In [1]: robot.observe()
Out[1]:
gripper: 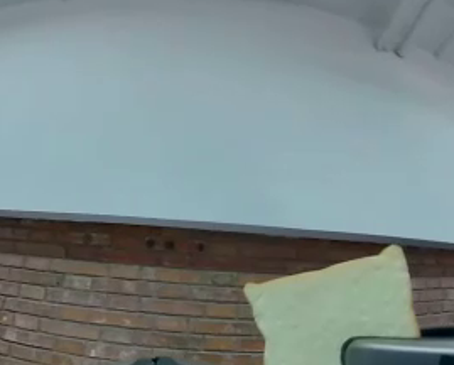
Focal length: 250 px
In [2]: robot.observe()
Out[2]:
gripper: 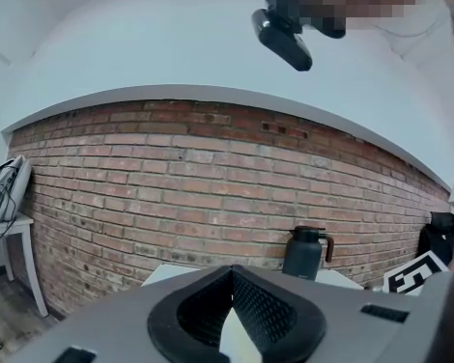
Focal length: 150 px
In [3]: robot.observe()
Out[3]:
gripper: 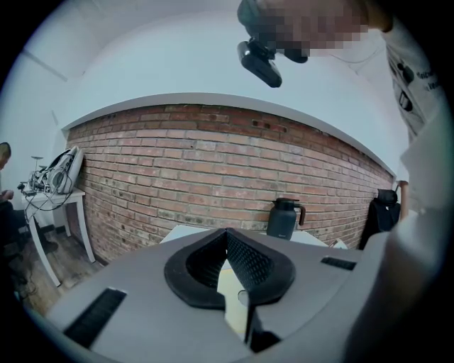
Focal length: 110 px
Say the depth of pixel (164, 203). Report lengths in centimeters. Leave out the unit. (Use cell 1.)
83
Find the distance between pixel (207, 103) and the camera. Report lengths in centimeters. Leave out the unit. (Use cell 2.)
61
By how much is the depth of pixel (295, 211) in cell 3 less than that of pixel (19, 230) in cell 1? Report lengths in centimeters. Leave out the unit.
22
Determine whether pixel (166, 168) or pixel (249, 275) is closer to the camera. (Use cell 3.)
pixel (249, 275)
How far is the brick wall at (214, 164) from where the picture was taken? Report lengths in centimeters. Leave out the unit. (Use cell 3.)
56
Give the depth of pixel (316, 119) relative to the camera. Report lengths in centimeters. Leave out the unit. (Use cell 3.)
45
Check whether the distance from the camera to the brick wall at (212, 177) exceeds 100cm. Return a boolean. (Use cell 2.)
False
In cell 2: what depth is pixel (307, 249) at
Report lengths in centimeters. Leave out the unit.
43
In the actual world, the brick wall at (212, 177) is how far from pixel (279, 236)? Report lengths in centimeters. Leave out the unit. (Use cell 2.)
36
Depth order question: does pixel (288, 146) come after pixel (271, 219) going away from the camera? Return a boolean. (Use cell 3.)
True
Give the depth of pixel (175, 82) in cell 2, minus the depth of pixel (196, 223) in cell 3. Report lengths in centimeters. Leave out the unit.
-8
